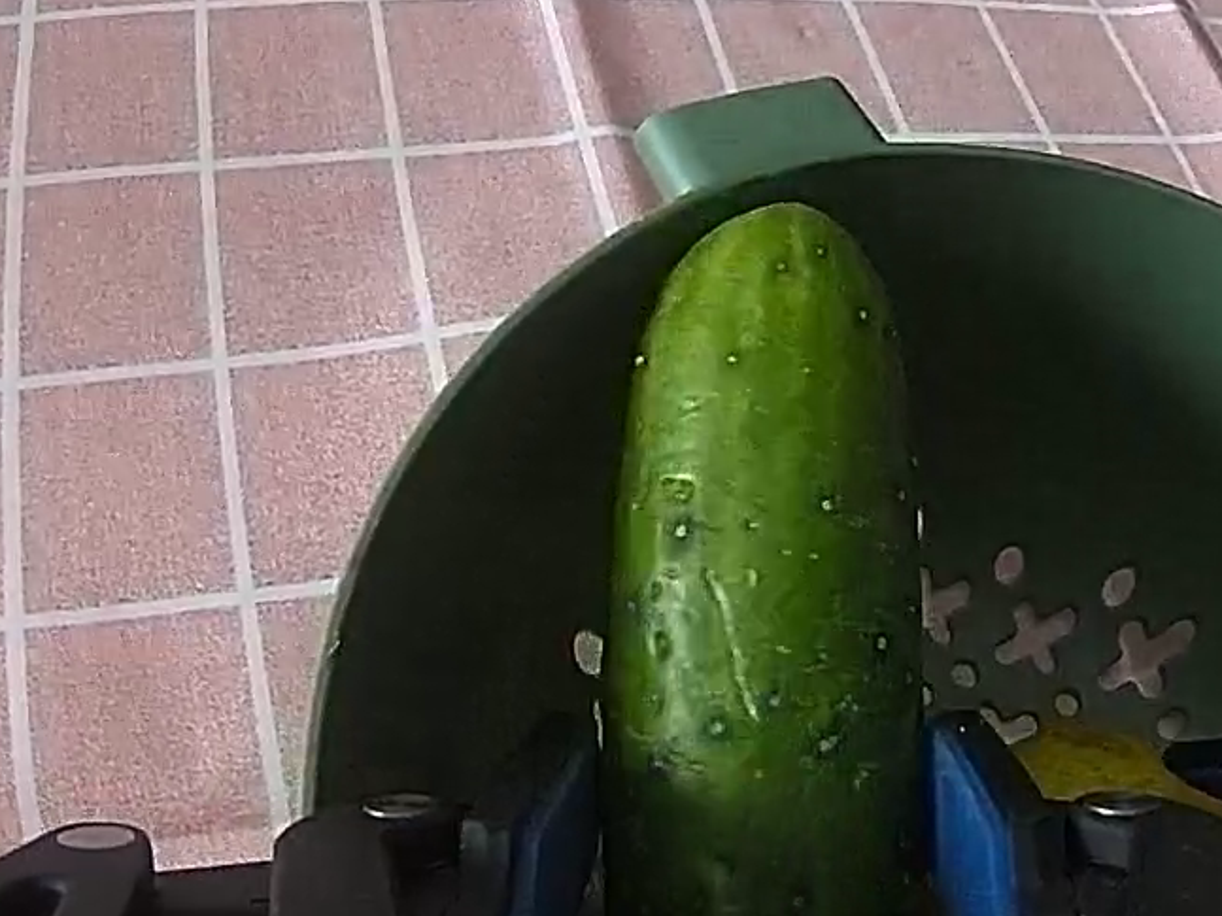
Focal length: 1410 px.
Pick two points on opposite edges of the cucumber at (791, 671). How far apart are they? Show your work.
True size ≈ 3.3 cm
Edge pixels: (603, 671), (918, 671)
Size in pixels = 918 − 603 = 315 px
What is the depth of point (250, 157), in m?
0.259
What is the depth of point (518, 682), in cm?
16.9
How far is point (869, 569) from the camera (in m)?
0.147
